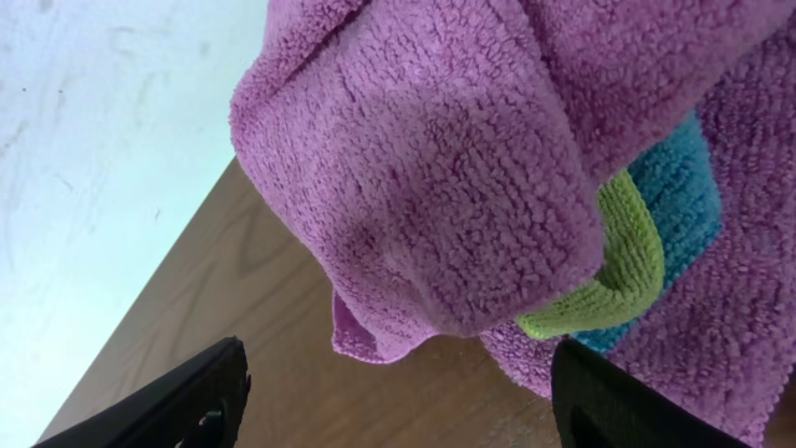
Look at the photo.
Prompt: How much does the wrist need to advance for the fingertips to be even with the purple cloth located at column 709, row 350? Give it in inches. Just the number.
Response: 0.3

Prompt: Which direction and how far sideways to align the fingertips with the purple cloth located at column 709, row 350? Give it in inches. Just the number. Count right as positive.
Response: 3.2

